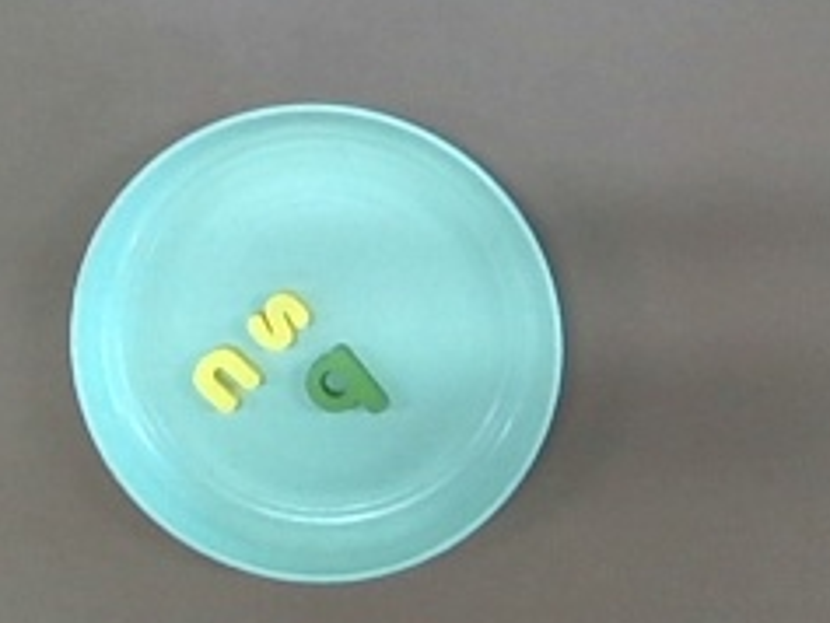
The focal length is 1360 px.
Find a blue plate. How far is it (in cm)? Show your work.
Location: (316, 313)
Endpoints: (71, 343), (562, 343)
Size in the image = 562 - 71 = 491 px
Actual size ≈ 19.9 cm
Depth = focal length * actual size / size in the image = 1360 * 19.9 / 491 = 55.1 cm
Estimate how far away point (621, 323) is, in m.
0.57
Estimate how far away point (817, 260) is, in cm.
56.0
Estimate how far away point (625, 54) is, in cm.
55.1
